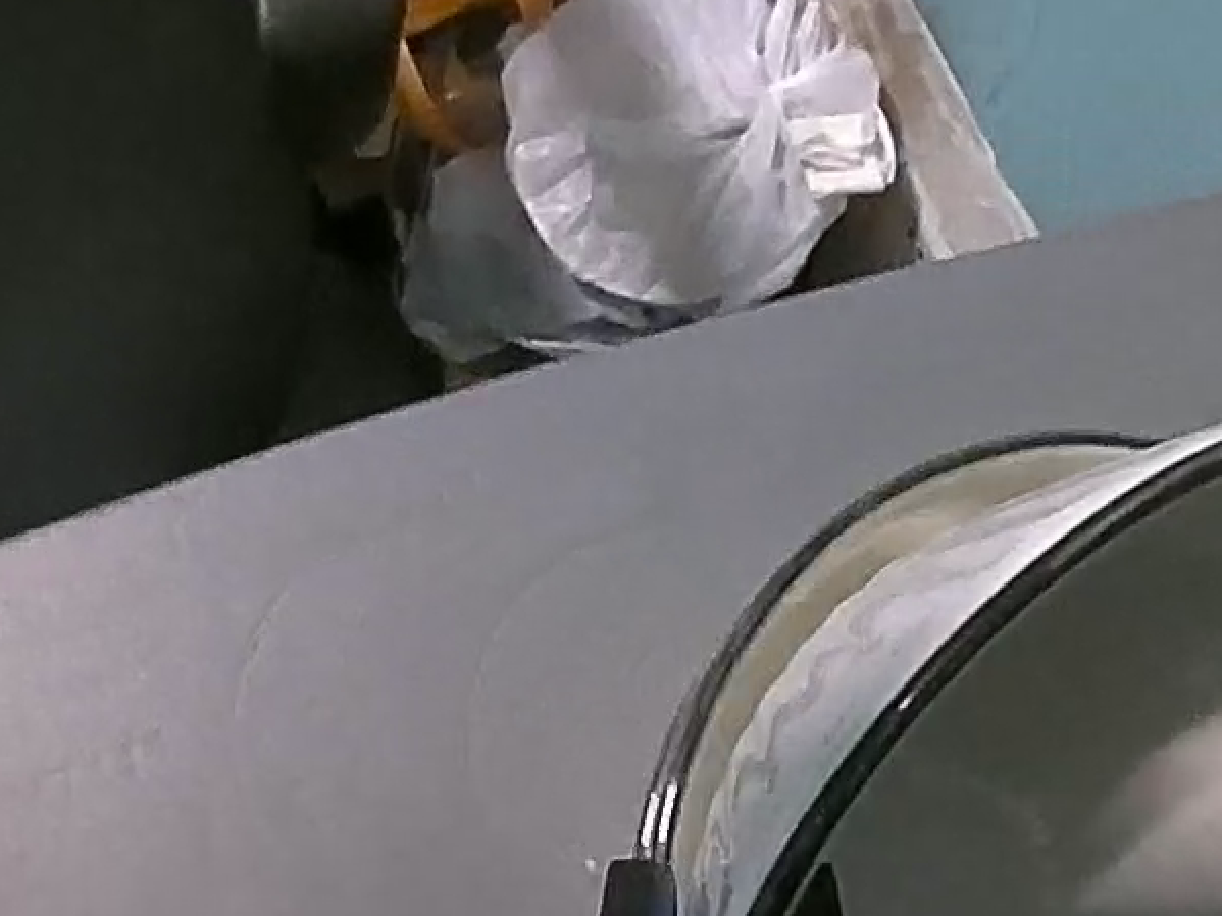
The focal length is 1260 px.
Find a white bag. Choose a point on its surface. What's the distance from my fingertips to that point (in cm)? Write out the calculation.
Where the fingertips would meet: pixel (706, 898), depth: about 13.1 cm
White bag: pixel (698, 123), depth: about 60.9 cm
Ahead = object depth - fingertip depth = 60.9 - 13.1 = 47.8 cm
Right of the fingertips: about -0.5 cm
Down from the fingertips: about -26.2 cm
Straight-line distance = sqrt(ahead^2 + right^2 + down^2) = sqrt(47.8^2 + (-0.5)^2 + (-26.2)^2) = 54.5 cm
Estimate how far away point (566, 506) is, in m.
0.221
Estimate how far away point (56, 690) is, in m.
0.196
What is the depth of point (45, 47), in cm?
44.2
